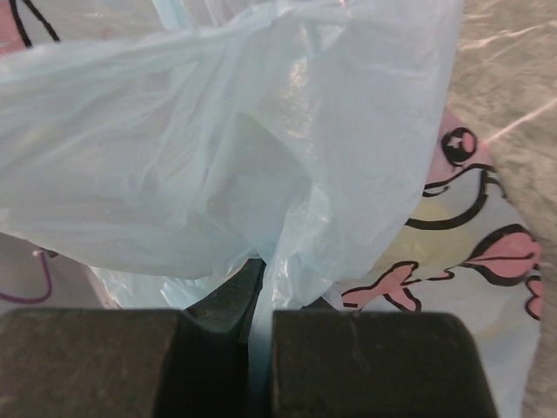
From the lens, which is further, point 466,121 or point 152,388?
point 466,121

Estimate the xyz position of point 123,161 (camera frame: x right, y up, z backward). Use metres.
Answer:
(-0.072, 0.020, -0.151)

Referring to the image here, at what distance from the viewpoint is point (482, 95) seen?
0.225 meters

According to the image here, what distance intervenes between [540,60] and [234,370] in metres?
0.254

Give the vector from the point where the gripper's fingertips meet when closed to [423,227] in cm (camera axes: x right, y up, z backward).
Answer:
(10.0, 0.4, -8.5)

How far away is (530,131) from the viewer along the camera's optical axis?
0.689ft

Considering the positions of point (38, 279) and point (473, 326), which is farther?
point (38, 279)

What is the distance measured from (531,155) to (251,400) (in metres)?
0.222

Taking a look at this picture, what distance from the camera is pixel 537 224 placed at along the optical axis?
8.13 inches

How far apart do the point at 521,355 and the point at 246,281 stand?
0.189m

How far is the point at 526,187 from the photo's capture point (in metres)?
0.210

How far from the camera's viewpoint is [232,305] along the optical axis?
0.265ft

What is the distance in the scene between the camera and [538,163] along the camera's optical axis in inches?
8.16

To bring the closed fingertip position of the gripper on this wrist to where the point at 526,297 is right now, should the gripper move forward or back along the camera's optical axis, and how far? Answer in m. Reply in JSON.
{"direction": "forward", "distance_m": 0.052}

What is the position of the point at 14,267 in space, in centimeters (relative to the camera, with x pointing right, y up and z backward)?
(-46.2, -10.3, -57.7)

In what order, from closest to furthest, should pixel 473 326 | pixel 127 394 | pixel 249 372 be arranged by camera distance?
pixel 127 394 → pixel 249 372 → pixel 473 326

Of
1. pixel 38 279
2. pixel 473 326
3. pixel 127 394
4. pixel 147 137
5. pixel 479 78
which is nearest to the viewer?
pixel 127 394

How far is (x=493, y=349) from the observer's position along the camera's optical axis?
0.648 ft

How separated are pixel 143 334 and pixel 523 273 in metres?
0.233

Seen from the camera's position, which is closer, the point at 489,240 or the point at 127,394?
the point at 127,394

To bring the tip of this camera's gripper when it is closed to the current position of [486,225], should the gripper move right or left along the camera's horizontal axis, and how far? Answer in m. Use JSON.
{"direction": "right", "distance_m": 0.135}

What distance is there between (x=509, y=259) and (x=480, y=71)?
124mm

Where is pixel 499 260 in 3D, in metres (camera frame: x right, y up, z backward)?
(0.133, -0.033, -0.211)

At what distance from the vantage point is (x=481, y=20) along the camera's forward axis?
0.227 m

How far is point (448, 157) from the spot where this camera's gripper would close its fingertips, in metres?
0.144

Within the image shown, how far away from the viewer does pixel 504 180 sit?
0.216 m
